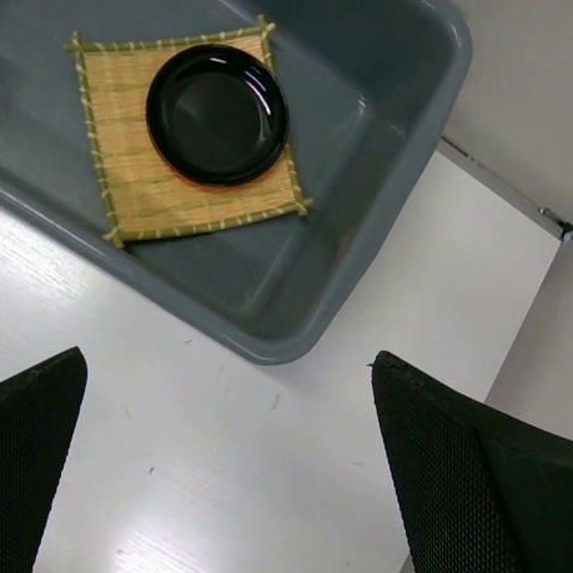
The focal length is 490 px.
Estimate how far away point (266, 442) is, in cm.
54.5
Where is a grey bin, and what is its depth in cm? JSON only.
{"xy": [370, 69], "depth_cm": 54.3}
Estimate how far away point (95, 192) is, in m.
0.512
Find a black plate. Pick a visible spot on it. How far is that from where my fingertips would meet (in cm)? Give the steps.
Where the fingertips would meet: at (227, 359), depth ≈ 14.9 cm
Black plate: at (217, 111), depth ≈ 52.9 cm
Forward = object depth - fingertip depth = 52.9 - 14.9 = 38.0 cm
Right of the fingertips ≈ -2.6 cm
Down from the fingertips ≈ -21.9 cm
Distance = √(forward² + right² + down²) = √(38.0² + (-2.6)² + (-21.9)²) = 43.9 cm
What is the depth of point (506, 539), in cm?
7.2
